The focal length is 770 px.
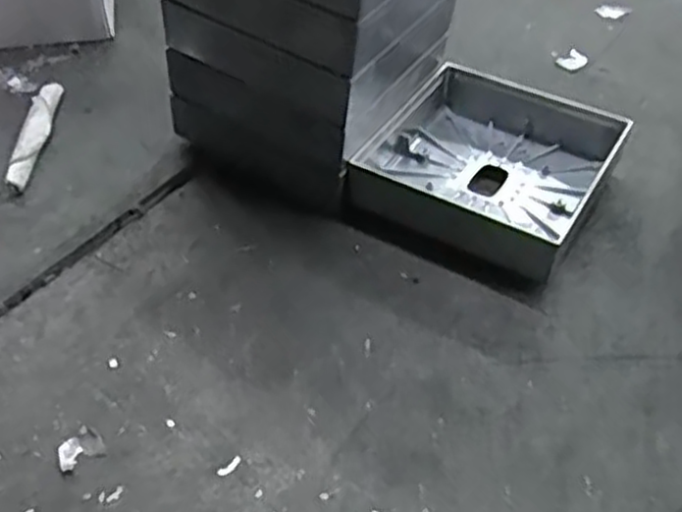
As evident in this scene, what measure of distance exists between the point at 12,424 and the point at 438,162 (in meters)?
0.299

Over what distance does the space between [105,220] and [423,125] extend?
225 millimetres

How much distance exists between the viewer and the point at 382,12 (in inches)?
15.77

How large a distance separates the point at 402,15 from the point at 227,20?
0.098 meters

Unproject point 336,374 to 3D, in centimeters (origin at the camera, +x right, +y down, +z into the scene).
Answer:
(-0.3, 6.2, 40.2)

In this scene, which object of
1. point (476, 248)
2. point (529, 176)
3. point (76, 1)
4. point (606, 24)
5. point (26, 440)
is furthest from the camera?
point (606, 24)

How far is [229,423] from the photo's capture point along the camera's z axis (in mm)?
381

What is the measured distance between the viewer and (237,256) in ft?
1.510

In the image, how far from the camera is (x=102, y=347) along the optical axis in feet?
1.355

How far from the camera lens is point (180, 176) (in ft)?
1.656

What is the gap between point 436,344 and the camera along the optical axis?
417 mm

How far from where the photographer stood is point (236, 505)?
0.350 m

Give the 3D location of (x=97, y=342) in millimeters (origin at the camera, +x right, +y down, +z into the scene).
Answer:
(-131, 47, 416)

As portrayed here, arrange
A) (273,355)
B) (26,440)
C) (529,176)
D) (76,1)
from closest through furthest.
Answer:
(26,440) → (273,355) → (529,176) → (76,1)

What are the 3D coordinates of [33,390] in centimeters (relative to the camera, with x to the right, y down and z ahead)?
(-15.7, 6.9, 39.4)

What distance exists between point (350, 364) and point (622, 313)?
0.157 meters

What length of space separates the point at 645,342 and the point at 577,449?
84mm

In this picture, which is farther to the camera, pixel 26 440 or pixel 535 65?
pixel 535 65

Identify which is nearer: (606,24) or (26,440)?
(26,440)

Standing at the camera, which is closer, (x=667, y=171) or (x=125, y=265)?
(x=125, y=265)

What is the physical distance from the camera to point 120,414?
15.08 inches

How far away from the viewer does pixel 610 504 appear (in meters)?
0.351

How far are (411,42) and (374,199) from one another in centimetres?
9.6
